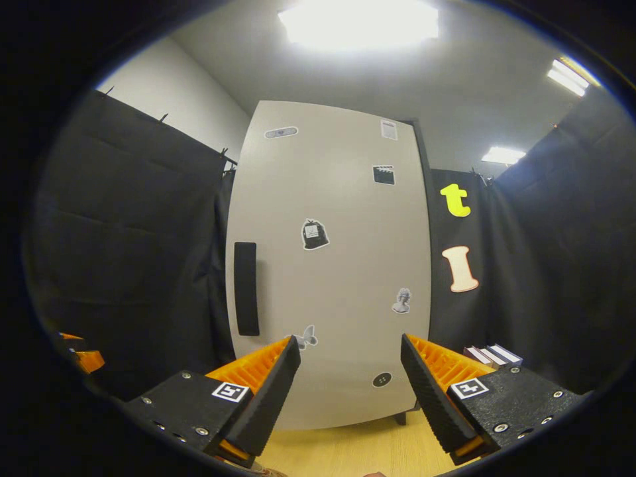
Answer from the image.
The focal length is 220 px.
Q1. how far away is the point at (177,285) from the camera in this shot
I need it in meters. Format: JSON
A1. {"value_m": 1.021}

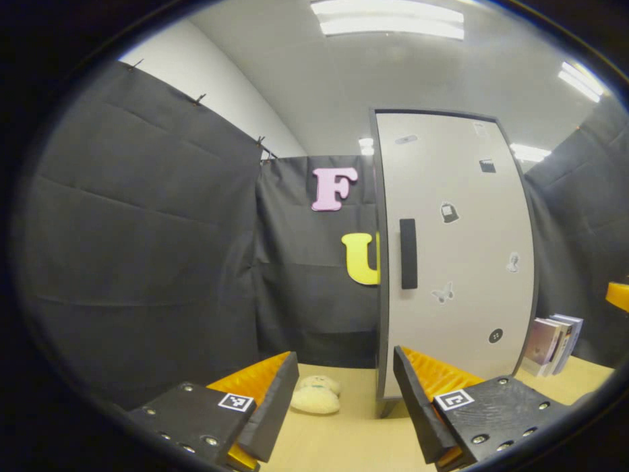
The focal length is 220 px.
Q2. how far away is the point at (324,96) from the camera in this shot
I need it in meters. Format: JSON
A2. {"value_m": 2.132}

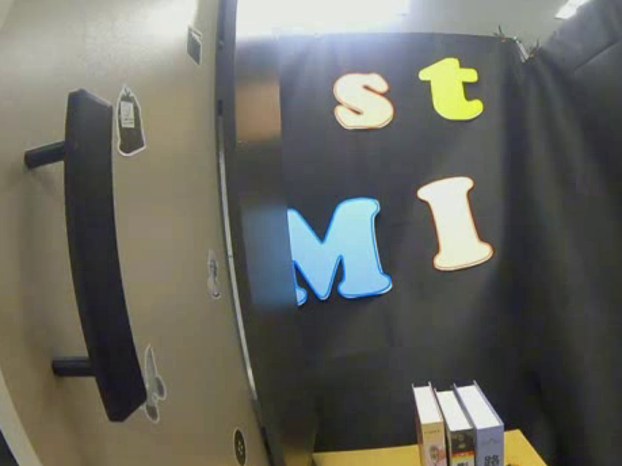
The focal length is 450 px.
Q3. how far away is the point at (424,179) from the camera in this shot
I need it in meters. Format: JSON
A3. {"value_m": 1.149}

